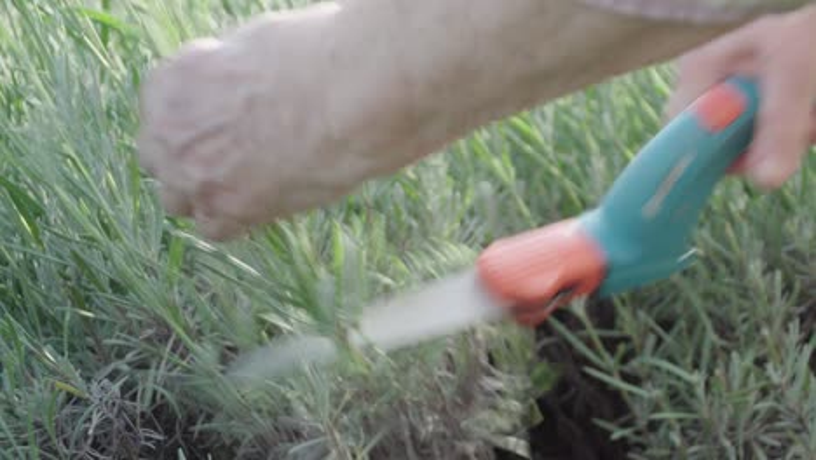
1. What's the range from the camera to the pruning shears at pixel 567,244? Round it.
Somewhere near 1.2 metres.
2. Is the shear blade at pixel 386,324 at a shallower depth than the spot at pixel 611,60? True or false?
False.
3. Tell me the distance between the camera and the orange grip at pixel 543,269. Round it.
I'd say 1.2 metres.
